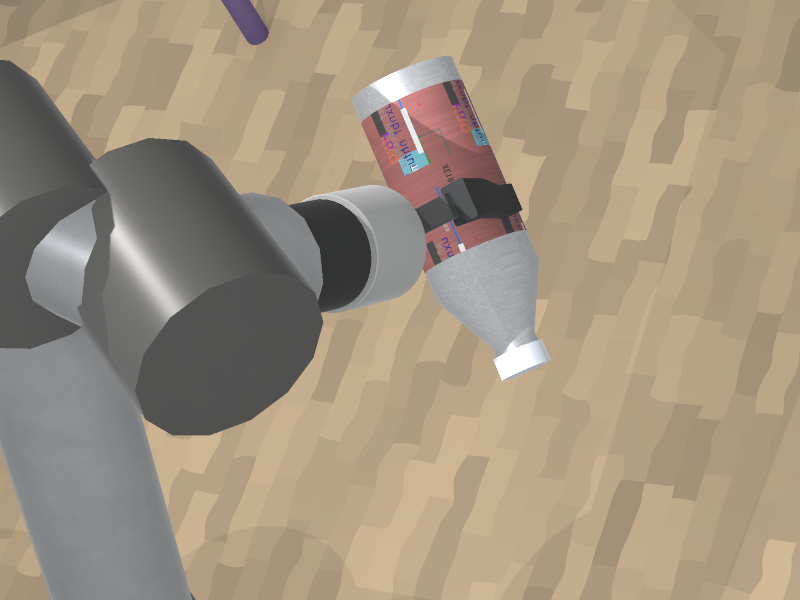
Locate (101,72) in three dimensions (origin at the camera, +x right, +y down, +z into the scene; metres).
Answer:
(-0.352, -0.268, 3.717)

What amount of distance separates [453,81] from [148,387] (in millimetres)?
350

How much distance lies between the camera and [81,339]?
164.0 centimetres

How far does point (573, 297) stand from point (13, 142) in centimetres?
179.5

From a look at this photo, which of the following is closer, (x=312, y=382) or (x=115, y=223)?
(x=115, y=223)

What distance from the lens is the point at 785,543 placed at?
10.076 ft

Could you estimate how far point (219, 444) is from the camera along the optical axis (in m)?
3.37

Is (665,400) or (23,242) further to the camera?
(665,400)

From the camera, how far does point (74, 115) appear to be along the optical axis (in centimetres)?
369.5

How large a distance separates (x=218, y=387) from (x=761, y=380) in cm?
169.3

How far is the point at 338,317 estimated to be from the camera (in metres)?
3.40

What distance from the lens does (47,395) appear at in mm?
1657

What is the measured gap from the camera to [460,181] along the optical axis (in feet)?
5.57

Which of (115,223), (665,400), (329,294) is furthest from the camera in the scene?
(665,400)

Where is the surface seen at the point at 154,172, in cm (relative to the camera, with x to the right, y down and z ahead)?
(-12.1, -6.3, 155.8)

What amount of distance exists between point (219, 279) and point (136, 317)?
0.149ft

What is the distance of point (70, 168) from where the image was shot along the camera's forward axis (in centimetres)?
155.4

